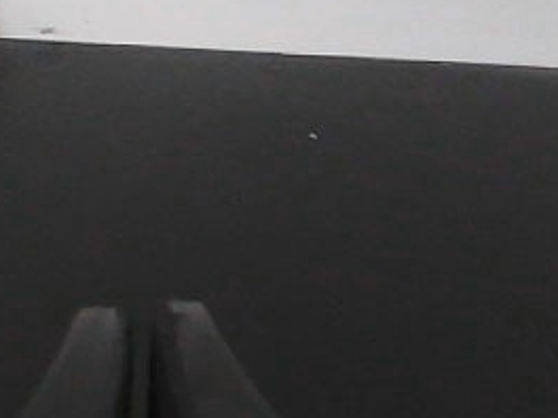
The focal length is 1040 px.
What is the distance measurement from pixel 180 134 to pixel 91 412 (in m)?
0.617

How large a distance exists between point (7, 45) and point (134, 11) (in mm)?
107

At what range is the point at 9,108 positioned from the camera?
72.4cm

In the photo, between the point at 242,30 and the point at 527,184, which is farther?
the point at 242,30

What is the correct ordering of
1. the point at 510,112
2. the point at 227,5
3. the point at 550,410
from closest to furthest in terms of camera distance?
the point at 550,410
the point at 510,112
the point at 227,5

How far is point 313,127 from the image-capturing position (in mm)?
715

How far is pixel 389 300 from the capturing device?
0.561m

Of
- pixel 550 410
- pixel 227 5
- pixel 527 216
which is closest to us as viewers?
pixel 550 410

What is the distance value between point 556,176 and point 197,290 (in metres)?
0.248

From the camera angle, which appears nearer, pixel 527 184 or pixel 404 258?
pixel 404 258

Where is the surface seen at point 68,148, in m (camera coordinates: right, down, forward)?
(-0.139, -0.039, 0.682)

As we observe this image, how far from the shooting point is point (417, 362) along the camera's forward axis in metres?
0.523

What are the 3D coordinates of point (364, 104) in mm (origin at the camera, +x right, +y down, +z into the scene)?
(59, -74, 743)

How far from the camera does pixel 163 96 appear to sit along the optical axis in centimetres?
74.7

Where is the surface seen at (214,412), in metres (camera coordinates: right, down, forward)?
(-0.006, 0.018, 0.093)

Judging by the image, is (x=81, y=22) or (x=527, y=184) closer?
(x=527, y=184)

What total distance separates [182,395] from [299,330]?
445 millimetres

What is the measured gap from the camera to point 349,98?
2.464ft

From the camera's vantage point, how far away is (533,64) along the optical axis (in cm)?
80.5

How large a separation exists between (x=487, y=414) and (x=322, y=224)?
162mm

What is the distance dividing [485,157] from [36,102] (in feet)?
1.014

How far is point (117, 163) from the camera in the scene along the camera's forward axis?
666 millimetres

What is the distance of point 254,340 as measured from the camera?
0.529 m
